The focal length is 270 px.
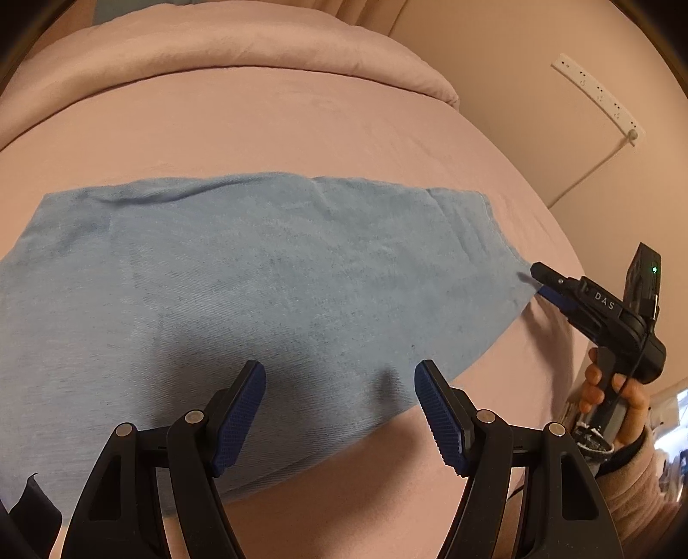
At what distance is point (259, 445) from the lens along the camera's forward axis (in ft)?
0.310

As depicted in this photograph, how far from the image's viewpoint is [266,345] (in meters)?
0.116

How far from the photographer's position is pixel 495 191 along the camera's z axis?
296 mm

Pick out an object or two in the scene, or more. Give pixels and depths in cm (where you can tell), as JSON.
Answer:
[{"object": "white power strip", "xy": [598, 97]}, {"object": "pink bed", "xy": [301, 125], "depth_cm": 21.9}, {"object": "rolled pink duvet", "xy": [241, 47]}, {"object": "light blue pants", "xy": [241, 275], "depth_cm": 12.7}]

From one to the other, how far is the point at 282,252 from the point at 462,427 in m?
0.120

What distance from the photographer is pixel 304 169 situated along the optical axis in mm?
187

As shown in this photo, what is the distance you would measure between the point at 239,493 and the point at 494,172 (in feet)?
1.550

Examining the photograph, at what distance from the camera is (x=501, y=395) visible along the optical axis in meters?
0.155

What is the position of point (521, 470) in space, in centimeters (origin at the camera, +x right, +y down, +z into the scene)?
(13.5, 13.3, 12.9)

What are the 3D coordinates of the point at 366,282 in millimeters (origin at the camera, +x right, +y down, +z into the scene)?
(14, -6, 153)

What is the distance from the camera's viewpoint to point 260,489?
0.280 ft

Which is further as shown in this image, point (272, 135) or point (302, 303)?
point (272, 135)

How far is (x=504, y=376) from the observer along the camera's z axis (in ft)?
0.539

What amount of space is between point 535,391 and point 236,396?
22.8 cm

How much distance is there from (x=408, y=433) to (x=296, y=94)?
0.354 meters

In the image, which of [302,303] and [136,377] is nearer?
[136,377]

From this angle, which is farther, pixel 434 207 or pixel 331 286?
pixel 434 207

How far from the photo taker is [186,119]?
0.575ft
